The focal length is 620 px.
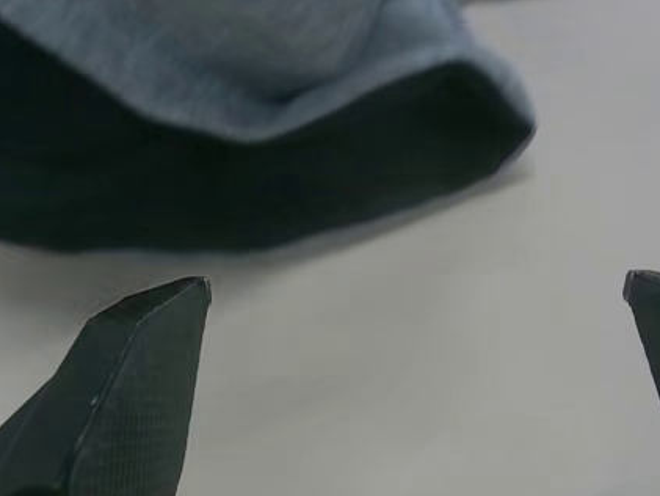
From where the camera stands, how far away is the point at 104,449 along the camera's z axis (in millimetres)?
62

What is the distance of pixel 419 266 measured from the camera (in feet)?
0.625

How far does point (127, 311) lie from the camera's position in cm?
8.0

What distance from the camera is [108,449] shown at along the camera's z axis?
63 mm

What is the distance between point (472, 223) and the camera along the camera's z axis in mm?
194

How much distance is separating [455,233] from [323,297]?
4.6 cm

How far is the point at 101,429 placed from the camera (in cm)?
6.2

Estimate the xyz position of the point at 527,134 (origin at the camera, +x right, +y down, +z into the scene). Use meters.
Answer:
(0.061, -0.035, 0.191)

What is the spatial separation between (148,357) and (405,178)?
13.5 cm

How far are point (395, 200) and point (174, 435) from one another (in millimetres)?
128

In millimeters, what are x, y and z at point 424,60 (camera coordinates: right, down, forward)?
(26, -52, 171)

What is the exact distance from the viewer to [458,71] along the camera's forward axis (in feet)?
0.590

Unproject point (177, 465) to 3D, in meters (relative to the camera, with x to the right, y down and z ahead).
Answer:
(-0.021, 0.030, 0.085)

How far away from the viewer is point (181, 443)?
0.087 metres

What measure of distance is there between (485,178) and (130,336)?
147mm

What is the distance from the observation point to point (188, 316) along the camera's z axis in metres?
0.093

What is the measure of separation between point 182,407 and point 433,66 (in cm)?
12.2
